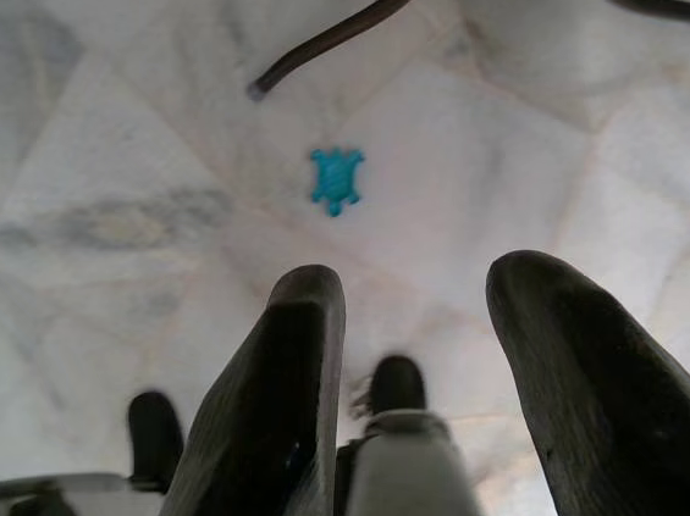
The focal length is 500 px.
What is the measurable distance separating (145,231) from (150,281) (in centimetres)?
7.1

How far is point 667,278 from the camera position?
1.999 feet

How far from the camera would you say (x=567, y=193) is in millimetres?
628

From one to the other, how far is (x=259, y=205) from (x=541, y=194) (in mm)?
375

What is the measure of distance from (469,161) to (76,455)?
67.7cm

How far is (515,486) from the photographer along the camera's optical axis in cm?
62.3

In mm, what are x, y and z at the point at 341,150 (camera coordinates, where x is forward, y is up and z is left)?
(659, 144, 5)

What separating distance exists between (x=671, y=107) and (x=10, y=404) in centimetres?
98.8

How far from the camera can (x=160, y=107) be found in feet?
2.30

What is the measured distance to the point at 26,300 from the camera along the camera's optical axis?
0.71 metres

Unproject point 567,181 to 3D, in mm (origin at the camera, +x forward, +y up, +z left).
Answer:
(628, 99, -288)

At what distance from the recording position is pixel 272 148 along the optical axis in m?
0.67

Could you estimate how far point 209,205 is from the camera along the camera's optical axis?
2.232 ft

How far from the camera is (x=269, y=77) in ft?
2.07

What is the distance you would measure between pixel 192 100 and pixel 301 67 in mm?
162

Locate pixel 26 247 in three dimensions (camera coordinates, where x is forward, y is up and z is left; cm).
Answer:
(71.3, 1.6, 46.4)

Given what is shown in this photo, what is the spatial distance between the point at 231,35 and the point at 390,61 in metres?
0.23

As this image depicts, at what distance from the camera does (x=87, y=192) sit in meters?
0.71
